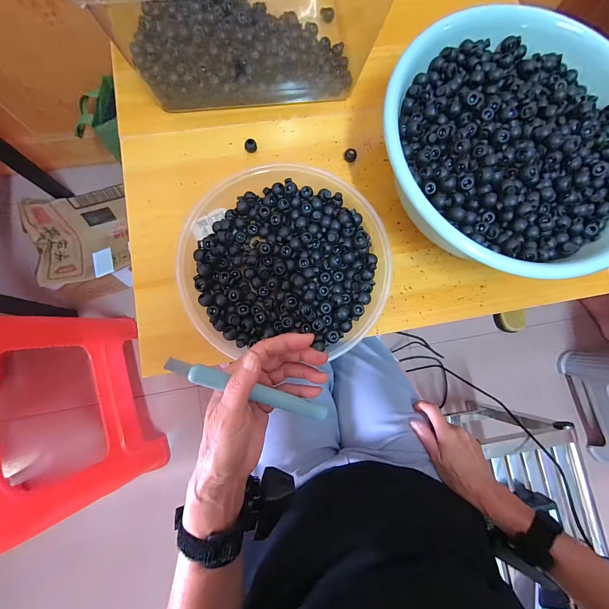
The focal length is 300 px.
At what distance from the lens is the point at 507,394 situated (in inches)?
35.74

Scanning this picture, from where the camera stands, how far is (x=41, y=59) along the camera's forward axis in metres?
0.626

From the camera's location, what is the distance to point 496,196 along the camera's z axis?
30.8 cm

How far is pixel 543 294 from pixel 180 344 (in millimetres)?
468

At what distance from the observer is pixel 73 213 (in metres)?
0.719

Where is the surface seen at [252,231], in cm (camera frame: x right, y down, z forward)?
(-6.3, -8.7, 35.9)

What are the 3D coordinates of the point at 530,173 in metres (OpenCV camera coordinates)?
(0.234, -0.136, 0.311)

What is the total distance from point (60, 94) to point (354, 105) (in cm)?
72.9

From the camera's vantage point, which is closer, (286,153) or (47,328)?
(286,153)

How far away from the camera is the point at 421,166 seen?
32.1 centimetres

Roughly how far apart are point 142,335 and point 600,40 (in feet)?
1.969

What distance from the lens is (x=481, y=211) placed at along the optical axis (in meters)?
0.315

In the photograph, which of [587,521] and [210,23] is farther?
[587,521]

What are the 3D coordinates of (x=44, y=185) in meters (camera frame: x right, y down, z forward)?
(-0.721, -0.330, 0.831)

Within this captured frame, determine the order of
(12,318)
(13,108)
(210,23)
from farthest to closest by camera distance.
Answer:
(13,108) → (12,318) → (210,23)

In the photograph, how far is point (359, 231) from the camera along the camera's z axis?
35.5 centimetres

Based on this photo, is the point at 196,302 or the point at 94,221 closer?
the point at 196,302

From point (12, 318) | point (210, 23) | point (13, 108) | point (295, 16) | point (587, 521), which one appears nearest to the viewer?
point (210, 23)

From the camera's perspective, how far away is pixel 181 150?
0.383m

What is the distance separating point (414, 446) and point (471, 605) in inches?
7.00

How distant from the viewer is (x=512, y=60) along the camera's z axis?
1.136ft

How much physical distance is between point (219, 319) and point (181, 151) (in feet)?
0.750

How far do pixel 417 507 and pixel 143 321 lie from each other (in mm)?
398
